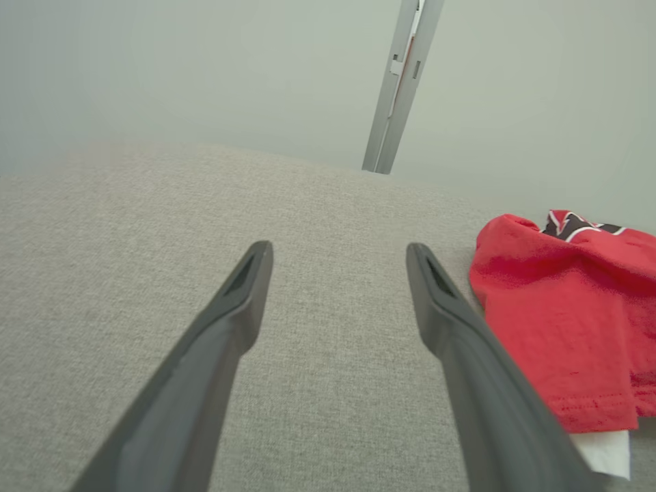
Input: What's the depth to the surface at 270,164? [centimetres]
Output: 43.6 centimetres.
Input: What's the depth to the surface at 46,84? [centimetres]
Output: 70.7 centimetres.
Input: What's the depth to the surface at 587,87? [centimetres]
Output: 70.6 centimetres.
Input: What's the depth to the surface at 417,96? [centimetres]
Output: 72.3 centimetres.
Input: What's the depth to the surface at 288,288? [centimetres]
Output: 25.3 centimetres.
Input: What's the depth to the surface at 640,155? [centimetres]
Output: 79.7 centimetres.
